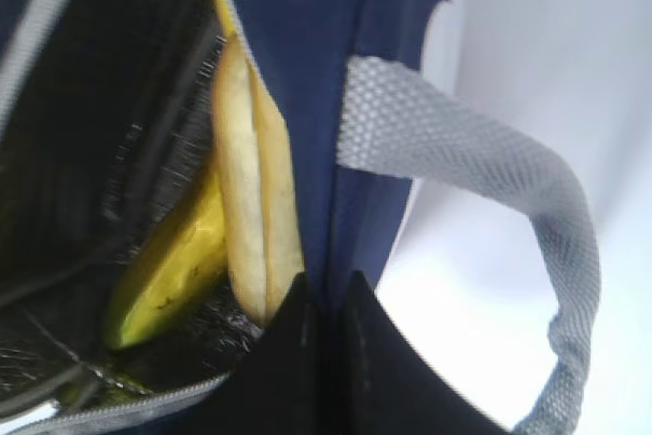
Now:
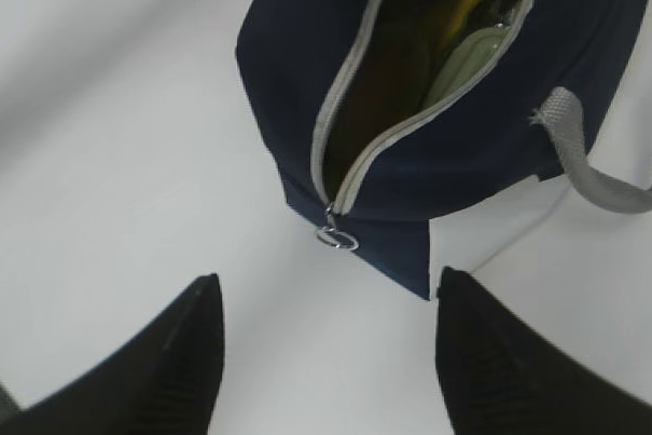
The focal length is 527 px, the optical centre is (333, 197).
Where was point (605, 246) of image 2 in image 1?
out of view
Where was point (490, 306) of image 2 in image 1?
on the gripper
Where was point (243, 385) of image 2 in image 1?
out of view
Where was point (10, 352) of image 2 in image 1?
out of view
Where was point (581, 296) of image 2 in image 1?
out of view
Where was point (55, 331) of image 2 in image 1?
out of view
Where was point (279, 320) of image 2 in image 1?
out of view
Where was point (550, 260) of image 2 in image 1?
out of view
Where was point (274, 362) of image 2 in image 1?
out of view
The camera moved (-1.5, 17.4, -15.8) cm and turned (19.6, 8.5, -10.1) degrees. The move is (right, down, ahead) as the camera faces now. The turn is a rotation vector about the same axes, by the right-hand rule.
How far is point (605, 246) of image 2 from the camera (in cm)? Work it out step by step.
Same point in image 1: out of view, so can't triangulate
Depth ~ 37.9 cm
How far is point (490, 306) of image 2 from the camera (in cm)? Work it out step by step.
Same point in image 1: it moves with the camera, so can't triangulate
Depth ~ 10.0 cm
